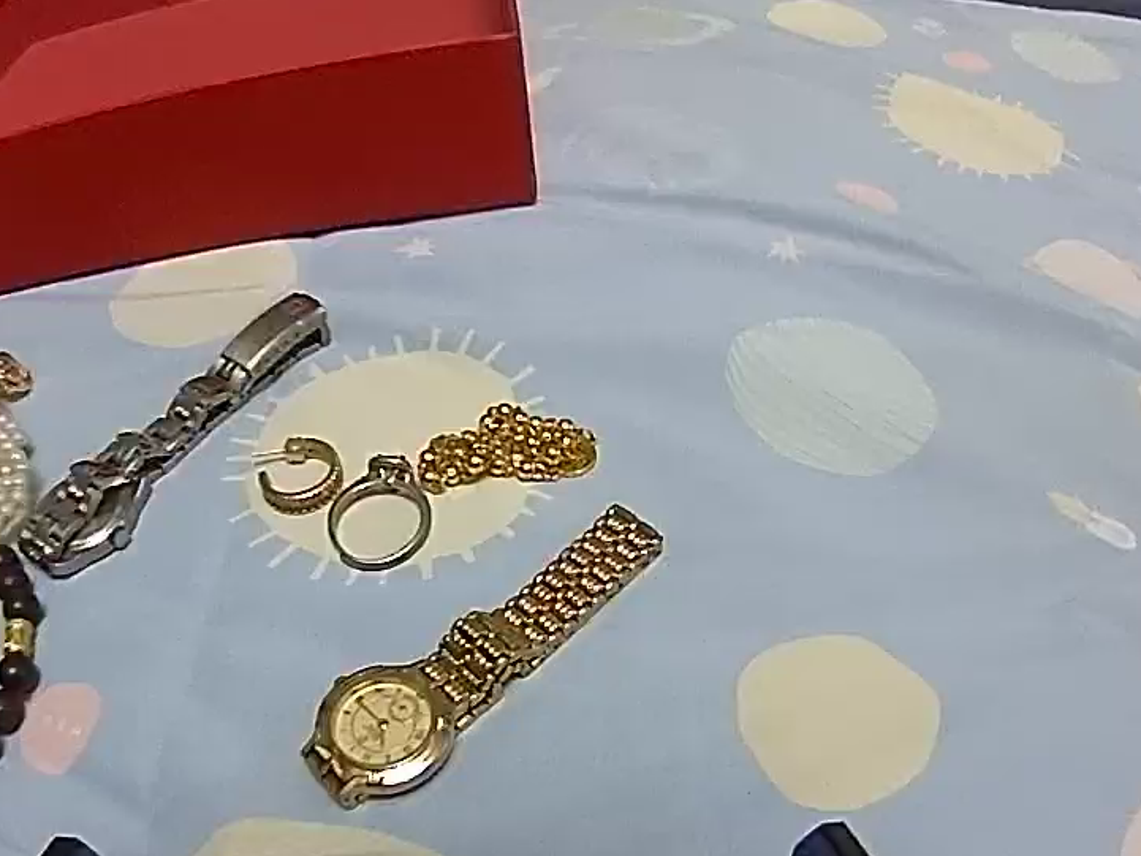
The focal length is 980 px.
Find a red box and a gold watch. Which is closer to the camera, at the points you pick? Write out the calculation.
Red box: pixel (155, 116), depth: about 21.9 cm
Gold watch: pixel (383, 730), depth: about 15.9 cm
Depths: 15.9 < 21.9
Answer: gold watch
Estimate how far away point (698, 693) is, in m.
0.158
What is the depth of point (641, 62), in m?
0.298
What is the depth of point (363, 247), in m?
0.245
